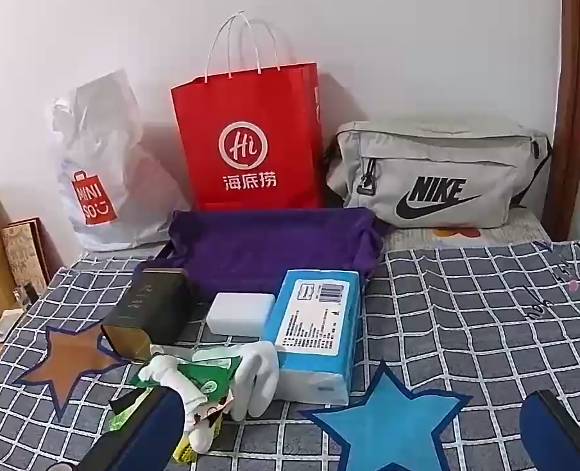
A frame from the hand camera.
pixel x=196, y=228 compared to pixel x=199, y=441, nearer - pixel x=199, y=441
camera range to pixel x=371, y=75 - 679 mm
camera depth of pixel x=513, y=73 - 625 mm
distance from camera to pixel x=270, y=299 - 486 mm
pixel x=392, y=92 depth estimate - 689 mm
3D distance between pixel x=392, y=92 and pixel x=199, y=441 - 645 mm
